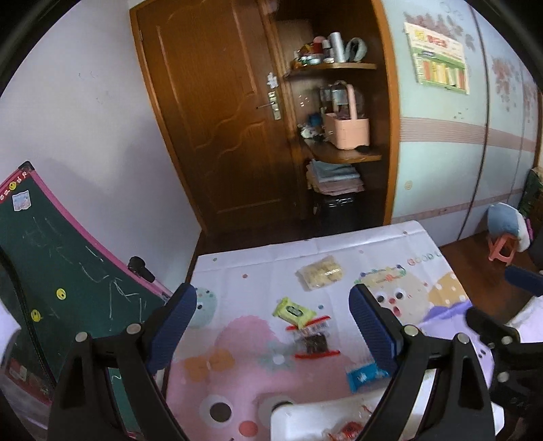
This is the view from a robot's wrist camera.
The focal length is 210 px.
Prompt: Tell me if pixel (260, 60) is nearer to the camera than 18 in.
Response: No.

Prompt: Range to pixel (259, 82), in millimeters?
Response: 1056 mm.

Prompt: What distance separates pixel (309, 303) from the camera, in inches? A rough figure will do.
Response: 16 in.

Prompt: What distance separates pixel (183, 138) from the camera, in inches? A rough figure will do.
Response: 50 in.

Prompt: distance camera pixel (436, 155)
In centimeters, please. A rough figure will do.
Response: 73 cm.

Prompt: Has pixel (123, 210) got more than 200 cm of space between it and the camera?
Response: No.

